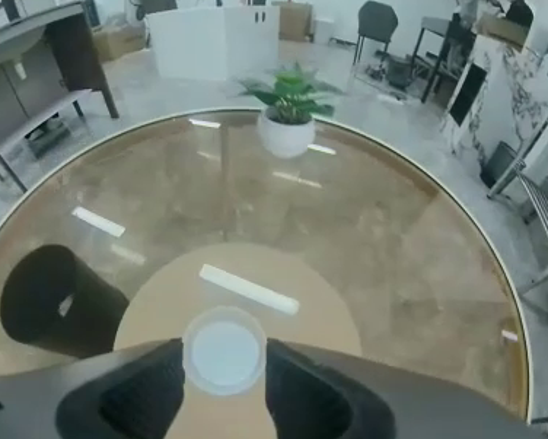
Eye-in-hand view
How far off is the spot at pixel (131, 82) from whoever took this picture (centimetres)? Answer: 154.8 centimetres, roughly.
What's the depth to the spot at pixel (53, 149) (centimetres)? Answer: It's 88.0 centimetres away.
Say how much deeper the spot at pixel (137, 120) sits than the spot at pixel (76, 181). (in centimetres) Answer: The gap is 88.5 centimetres.
Is the spot at pixel (369, 64) nearer than 560 centimetres to the camera or not? Write 1 for yes and 0 for no. Answer: 1
Give the 3D distance separating the spot at pixel (378, 143) and the spot at pixel (53, 149). (in centimetres) Answer: Roughly 157.4 centimetres.
